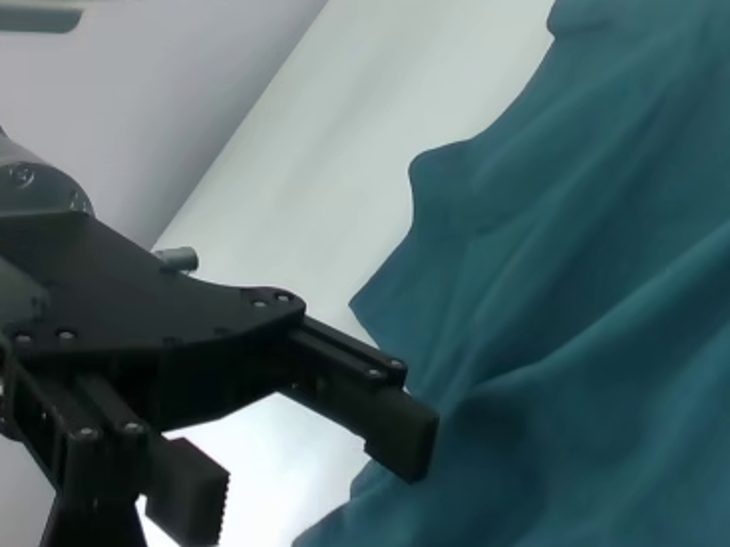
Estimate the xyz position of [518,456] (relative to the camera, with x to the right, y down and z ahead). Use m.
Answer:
(0.046, 0.055, 0.360)

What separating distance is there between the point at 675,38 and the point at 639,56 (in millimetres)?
16

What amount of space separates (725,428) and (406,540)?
0.368 ft

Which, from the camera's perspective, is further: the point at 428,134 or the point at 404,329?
the point at 428,134

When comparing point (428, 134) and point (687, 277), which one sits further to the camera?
point (428, 134)

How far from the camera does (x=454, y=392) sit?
392mm

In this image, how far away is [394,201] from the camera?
0.55m

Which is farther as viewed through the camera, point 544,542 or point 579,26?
point 579,26

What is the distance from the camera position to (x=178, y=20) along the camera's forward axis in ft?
2.49

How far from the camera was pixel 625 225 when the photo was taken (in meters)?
0.37

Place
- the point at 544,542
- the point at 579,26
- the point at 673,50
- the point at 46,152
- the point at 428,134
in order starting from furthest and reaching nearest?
the point at 46,152
the point at 428,134
the point at 579,26
the point at 673,50
the point at 544,542

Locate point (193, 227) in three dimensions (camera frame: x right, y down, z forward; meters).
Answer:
(-0.105, -0.028, 0.744)

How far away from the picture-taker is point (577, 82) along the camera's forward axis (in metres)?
0.46

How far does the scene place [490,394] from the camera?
37.6cm

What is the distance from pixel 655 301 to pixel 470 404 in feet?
0.23

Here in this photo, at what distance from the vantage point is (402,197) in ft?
1.77

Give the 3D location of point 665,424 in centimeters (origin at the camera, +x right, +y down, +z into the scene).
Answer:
(8.0, 4.0, 31.9)

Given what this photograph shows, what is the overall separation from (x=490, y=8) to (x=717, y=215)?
25.7 centimetres

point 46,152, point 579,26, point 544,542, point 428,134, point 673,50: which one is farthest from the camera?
point 46,152

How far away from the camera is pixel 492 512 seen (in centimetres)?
35.9

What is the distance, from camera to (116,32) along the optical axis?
0.75 meters

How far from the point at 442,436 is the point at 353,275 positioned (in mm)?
165

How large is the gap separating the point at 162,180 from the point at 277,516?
14.26 inches
